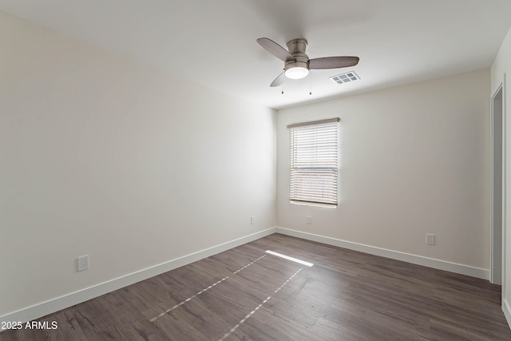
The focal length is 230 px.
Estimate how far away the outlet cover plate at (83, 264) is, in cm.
226.8
